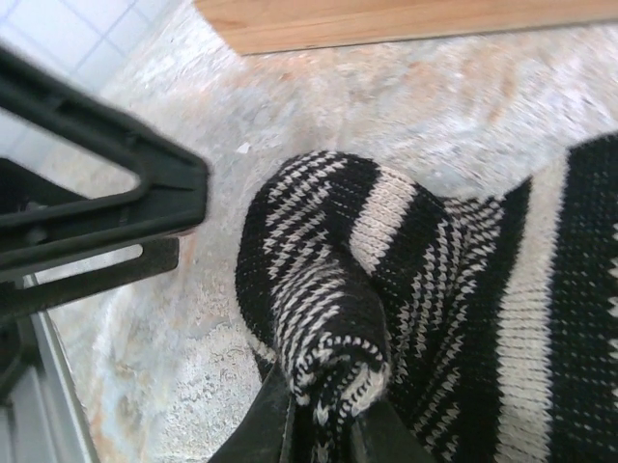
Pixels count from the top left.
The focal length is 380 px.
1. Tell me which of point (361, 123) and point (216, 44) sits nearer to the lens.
point (361, 123)
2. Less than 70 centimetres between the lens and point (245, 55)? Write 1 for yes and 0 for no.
1
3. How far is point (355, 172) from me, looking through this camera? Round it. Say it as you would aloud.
ten centimetres
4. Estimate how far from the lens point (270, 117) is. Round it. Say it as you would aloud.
twenty-three centimetres
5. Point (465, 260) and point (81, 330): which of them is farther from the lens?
point (81, 330)
